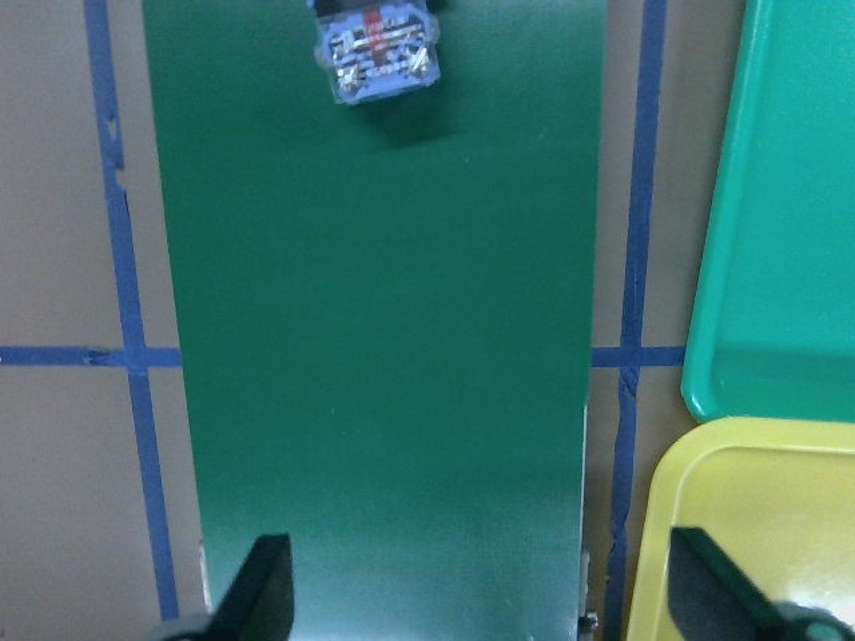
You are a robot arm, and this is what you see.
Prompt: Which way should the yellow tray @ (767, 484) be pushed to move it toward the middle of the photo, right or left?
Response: Left.

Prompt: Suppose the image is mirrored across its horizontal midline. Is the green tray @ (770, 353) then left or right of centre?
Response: Right.

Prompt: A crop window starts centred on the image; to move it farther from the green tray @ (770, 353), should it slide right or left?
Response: Left.

